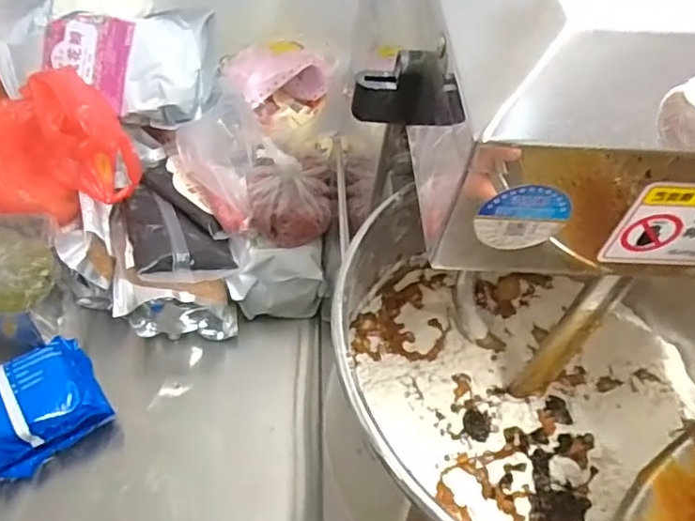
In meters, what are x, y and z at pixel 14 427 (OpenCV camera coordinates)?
(-0.306, 0.153, 0.530)

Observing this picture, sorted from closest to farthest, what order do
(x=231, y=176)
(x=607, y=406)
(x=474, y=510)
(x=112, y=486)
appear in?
(x=474, y=510) → (x=607, y=406) → (x=112, y=486) → (x=231, y=176)

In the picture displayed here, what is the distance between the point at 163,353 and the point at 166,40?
1.175ft

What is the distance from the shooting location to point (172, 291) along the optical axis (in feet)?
2.02

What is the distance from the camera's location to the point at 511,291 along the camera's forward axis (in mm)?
511

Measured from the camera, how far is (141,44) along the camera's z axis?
683 mm

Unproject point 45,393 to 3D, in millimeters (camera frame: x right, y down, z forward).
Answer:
(-292, 129, 561)

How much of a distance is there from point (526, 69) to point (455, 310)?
0.28 metres

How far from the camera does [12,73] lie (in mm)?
696

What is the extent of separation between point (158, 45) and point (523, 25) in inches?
21.57

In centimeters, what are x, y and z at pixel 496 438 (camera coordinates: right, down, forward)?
(10.2, 12.4, 43.0)

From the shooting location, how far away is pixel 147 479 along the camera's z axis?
0.57m

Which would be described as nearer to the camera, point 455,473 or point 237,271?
point 455,473

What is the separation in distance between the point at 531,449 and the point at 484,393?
54mm

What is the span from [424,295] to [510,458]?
0.461ft

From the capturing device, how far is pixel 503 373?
1.532ft

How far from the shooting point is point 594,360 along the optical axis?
485 millimetres

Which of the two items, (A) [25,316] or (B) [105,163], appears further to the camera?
(B) [105,163]

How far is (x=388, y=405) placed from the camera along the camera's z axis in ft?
1.41

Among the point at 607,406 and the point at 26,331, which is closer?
the point at 607,406

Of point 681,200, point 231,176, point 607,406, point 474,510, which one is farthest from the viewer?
point 231,176

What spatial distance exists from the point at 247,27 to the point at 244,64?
0.293ft

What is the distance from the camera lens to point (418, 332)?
478mm
